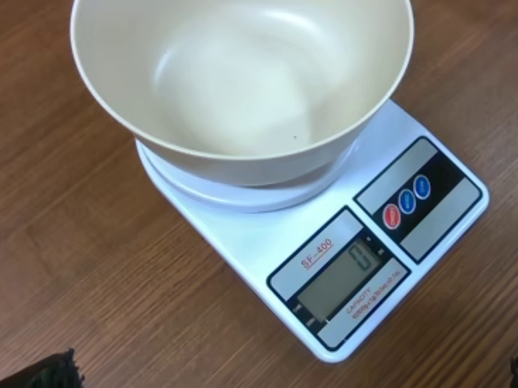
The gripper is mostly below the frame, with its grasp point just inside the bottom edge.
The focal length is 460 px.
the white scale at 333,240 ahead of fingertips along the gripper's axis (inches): 6.6
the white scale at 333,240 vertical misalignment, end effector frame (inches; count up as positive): -2.3
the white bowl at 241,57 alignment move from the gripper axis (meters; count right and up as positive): [-0.039, 0.036]
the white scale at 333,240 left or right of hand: right
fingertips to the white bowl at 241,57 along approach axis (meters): 0.235
